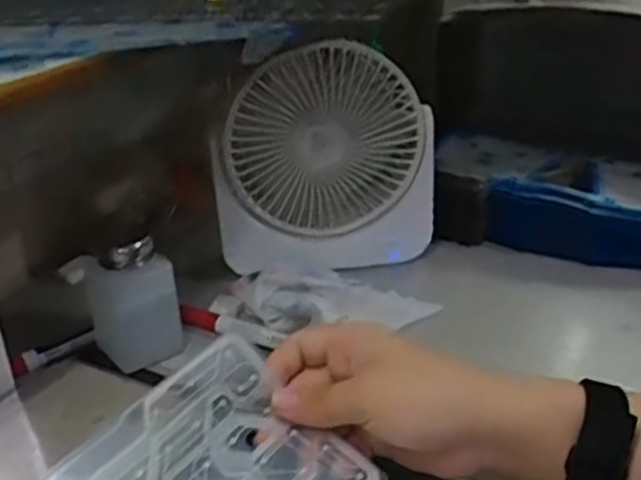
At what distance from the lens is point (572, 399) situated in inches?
14.27

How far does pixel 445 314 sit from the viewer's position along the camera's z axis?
0.618m

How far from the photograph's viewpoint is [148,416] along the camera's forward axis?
371 mm

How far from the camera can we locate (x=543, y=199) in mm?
676

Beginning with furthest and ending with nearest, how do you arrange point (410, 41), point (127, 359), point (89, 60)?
point (410, 41) → point (127, 359) → point (89, 60)

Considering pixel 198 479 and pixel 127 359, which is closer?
pixel 198 479

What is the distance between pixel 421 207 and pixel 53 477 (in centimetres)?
40.8

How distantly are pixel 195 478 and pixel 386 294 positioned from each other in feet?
0.993

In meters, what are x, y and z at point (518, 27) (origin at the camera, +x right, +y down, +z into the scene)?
(0.205, -0.220, 0.758)

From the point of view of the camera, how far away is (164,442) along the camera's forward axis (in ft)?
1.207

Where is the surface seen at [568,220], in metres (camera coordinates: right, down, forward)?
(0.229, -0.017, 0.669)

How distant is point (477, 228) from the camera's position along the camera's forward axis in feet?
2.294

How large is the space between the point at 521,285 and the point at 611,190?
0.142 metres

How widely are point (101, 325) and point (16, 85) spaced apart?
0.266 metres

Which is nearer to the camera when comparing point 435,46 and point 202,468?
point 202,468

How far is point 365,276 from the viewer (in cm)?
64.9

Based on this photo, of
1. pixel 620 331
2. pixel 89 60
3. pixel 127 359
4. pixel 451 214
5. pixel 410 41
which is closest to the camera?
pixel 89 60

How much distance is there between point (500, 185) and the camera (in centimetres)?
69.1

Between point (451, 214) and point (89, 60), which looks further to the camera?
point (451, 214)

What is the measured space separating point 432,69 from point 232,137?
0.313m

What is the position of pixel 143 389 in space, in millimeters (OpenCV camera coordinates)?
(-113, 96, 455)

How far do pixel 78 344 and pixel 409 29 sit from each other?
0.457 meters

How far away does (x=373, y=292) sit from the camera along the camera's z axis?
62.3cm
